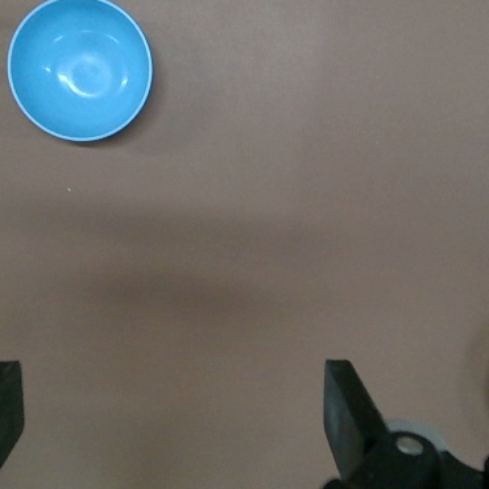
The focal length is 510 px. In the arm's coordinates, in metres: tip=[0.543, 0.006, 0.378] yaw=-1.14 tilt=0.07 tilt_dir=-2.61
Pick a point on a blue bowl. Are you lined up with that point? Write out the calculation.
Blue bowl: at (81, 69)
Going straight down, the gripper lands at: (194, 179)
Offset right in the image ≈ -0.111 m
Offset up in the image ≈ 0.116 m
Image right, in the arm's axes = (cos(yaw), sin(yaw)) = (cos(-1.14), sin(-1.14)) = (0.418, -0.909)
Image up, in the arm's axes = (-sin(yaw), cos(yaw)) = (0.909, 0.418)
Move = offset right × image right + offset up × image up = -0.111 × (0.418, -0.909) + 0.116 × (0.909, 0.418) = (0.059, 0.149) m
New position = tip + move = (0.543, 0.006) + (0.059, 0.149) = (0.602, 0.155) m
Distance to move = √(0.059² + 0.149²) = 0.160 m
Lined up (within 0.02 m)? 0.160 ≥ 0.02, so no
